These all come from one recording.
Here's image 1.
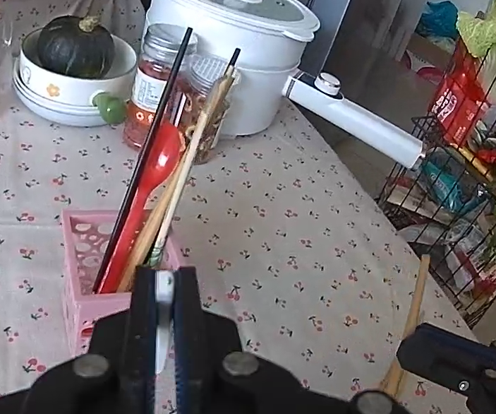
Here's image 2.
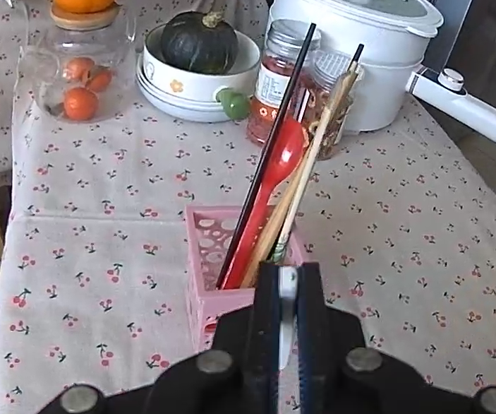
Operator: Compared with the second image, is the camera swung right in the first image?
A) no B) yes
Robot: B)
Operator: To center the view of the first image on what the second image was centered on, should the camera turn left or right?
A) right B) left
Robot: B)
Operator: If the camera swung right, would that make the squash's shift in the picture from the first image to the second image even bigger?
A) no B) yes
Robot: A)
